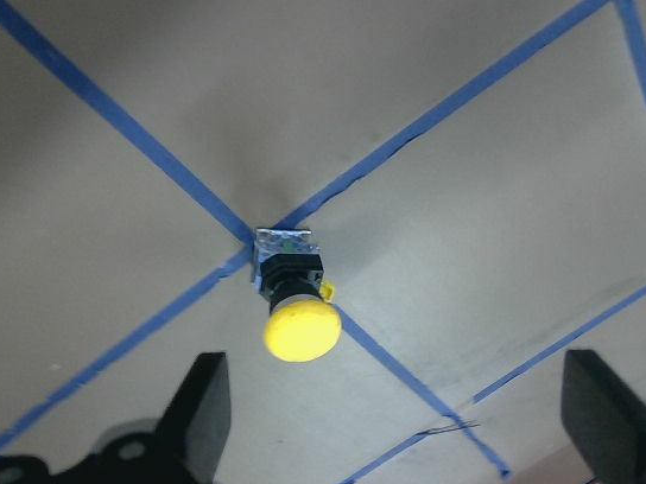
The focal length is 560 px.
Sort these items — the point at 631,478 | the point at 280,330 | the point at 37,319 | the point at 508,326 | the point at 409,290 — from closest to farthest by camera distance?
the point at 631,478 < the point at 280,330 < the point at 37,319 < the point at 409,290 < the point at 508,326

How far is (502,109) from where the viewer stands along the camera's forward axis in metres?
0.301

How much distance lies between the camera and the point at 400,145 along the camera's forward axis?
0.303 metres

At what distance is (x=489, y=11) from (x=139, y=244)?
0.220 metres

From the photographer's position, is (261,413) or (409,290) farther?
(261,413)

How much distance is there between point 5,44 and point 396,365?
308 millimetres

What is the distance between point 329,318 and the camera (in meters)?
0.268

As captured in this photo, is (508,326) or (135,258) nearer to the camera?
(135,258)

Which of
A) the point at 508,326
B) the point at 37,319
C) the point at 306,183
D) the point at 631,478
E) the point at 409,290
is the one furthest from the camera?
the point at 508,326

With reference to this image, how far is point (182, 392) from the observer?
12.4 cm

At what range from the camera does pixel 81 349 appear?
0.344m

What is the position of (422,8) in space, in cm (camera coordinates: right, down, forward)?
(4.7, -11.2, 26.0)

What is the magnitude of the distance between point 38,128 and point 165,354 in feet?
0.524

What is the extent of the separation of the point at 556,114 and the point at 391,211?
0.359 ft

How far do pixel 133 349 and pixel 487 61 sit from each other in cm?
26.7

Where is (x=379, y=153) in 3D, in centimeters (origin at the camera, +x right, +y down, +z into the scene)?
(3.1, -4.9, 30.3)

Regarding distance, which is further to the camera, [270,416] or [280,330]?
[270,416]

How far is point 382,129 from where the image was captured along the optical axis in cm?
29.5

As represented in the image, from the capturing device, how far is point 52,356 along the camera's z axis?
1.126ft

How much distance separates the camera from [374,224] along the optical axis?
0.331 m

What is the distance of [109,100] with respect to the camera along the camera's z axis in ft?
0.855

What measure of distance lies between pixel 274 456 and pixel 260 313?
0.498ft

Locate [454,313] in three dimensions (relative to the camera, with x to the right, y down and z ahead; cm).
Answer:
(9.3, 5.1, 38.9)
